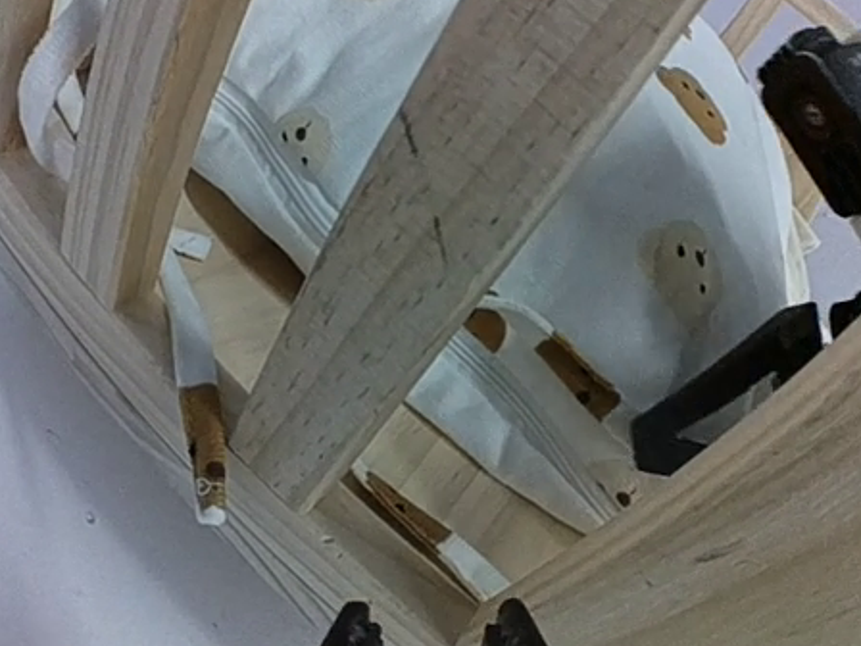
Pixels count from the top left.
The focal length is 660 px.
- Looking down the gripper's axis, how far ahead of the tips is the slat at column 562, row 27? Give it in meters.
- 0.022 m
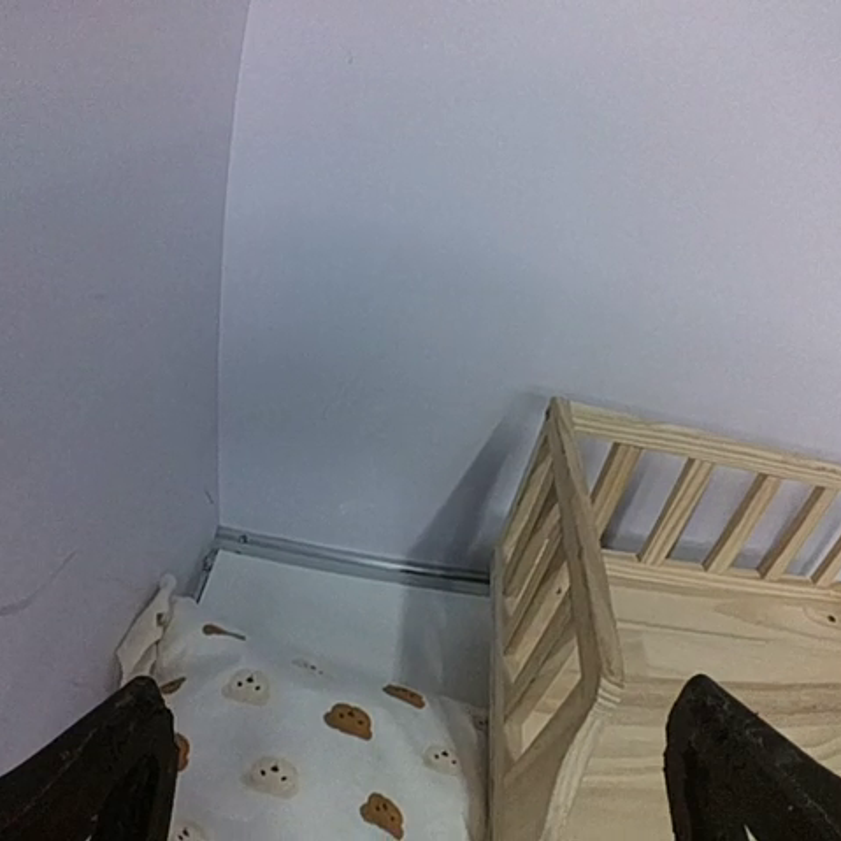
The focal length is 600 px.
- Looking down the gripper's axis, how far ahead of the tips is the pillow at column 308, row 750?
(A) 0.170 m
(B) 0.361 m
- A
